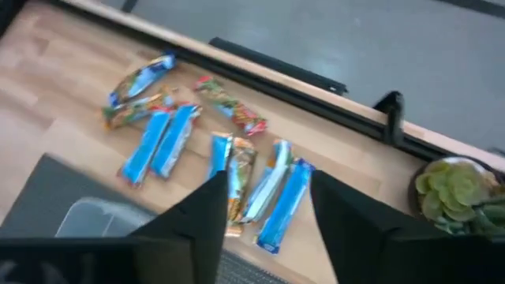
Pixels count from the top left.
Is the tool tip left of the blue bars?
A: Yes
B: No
A
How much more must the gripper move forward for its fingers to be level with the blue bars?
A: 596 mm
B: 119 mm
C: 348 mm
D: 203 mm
D
